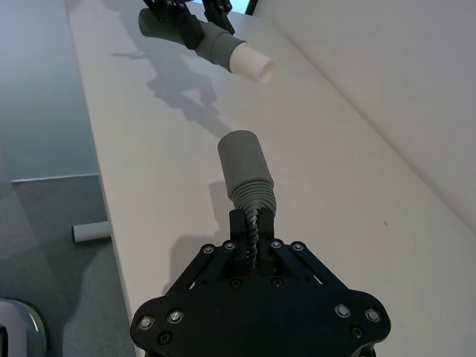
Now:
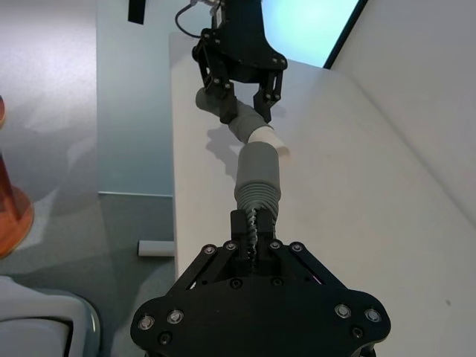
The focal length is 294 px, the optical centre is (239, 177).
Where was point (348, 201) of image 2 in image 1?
[288, 144]
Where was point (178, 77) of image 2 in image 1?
[82, 26]
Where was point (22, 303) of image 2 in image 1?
out of view
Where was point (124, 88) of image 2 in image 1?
[16, 51]
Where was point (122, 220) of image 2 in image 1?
[47, 208]
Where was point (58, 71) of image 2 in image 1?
out of view
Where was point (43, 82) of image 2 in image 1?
out of view
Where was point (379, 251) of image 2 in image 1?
[322, 187]
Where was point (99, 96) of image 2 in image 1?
out of view
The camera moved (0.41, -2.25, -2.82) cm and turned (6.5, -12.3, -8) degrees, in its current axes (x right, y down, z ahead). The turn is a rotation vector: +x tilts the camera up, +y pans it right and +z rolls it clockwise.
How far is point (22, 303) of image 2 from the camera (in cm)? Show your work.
Match in image 1: out of view, so can't triangulate
Depth by eye: about 65.1 cm
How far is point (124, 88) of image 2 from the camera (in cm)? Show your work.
Match in image 1: (16, 51)
Lens distortion: small
Corrected for the turn = (16, 51) rotated by (-6.5, 12.3, 8) degrees = (123, 80)
Disparity in y = 80 - 88 = -8 px, too small to triangulate
Depth by eye: about 101.9 cm
